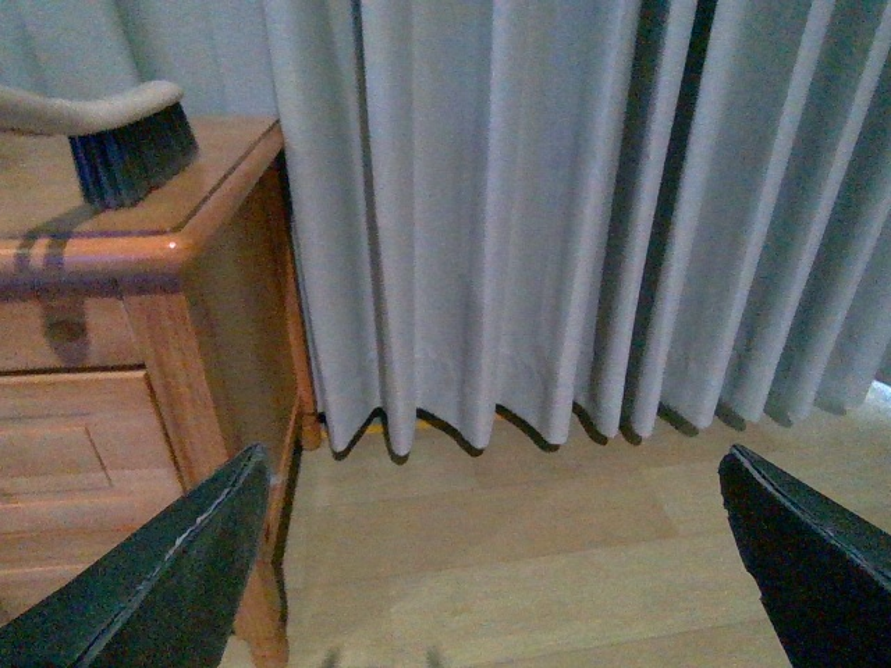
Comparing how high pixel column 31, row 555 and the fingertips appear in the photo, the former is lower.
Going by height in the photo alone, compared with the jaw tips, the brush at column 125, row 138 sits higher.
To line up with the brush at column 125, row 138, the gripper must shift left.
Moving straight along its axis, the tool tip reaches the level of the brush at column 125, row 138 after 358 mm.
